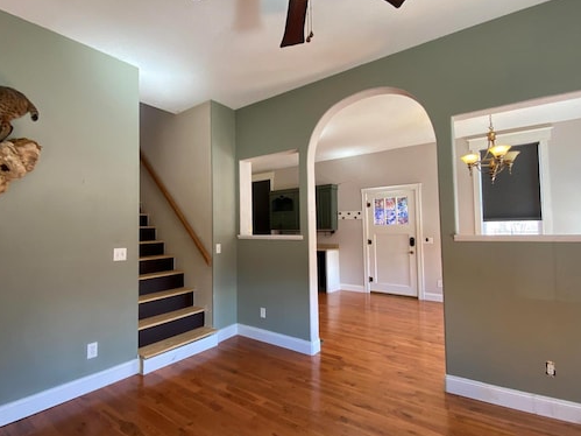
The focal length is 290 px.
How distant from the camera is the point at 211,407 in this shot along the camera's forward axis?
214 cm

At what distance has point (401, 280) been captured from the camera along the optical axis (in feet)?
18.8

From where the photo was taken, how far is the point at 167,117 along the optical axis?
13.0 ft

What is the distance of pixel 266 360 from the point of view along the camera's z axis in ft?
9.63

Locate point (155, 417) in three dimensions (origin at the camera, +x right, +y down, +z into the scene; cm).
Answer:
(-97, 143, 199)

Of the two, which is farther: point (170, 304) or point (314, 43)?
point (170, 304)

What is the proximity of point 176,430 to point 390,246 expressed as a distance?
488 centimetres

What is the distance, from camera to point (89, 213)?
2349 mm

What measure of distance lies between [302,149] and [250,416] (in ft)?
8.28

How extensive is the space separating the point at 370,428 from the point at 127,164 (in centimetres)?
289

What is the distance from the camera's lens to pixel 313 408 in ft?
7.11

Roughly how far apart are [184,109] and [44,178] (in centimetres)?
203

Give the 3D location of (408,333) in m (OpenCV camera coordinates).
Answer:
(1.43, 1.44, 3.73)

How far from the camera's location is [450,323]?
245cm

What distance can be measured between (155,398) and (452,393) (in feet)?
7.75

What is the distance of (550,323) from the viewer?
2161 millimetres

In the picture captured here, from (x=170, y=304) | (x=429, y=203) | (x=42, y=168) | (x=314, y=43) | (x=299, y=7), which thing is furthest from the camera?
(x=429, y=203)

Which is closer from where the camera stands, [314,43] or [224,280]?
[314,43]

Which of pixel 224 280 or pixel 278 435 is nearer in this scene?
pixel 278 435

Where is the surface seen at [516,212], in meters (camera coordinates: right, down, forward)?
(3.43, -0.08, 4.78)

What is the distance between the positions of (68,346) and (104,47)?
2.52 metres

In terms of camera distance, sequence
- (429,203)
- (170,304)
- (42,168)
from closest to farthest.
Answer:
(42,168) → (170,304) → (429,203)

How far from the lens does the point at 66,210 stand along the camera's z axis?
7.26 ft
